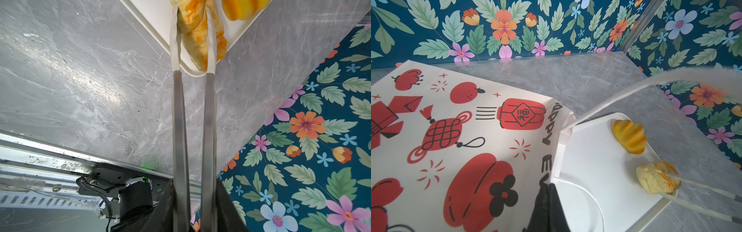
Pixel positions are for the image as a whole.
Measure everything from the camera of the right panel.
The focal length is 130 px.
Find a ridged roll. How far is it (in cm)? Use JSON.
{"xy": [629, 136], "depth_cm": 31.6}
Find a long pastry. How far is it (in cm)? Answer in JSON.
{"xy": [654, 178], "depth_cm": 25.8}
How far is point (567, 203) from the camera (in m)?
0.24
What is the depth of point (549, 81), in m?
0.40
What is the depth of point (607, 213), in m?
0.25
